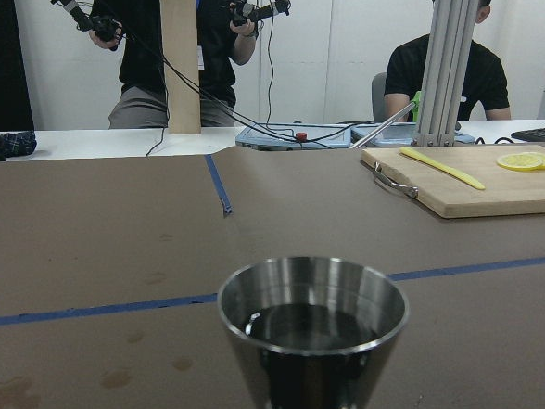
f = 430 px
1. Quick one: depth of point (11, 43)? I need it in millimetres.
2021 millimetres.
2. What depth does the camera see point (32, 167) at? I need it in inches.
It's 24.2 inches away.
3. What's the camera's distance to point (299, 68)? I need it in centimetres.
I'd say 256.9 centimetres.
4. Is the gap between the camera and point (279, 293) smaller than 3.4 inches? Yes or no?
No.
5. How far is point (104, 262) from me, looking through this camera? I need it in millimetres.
It's 371 millimetres away.
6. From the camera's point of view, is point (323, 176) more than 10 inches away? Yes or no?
Yes.
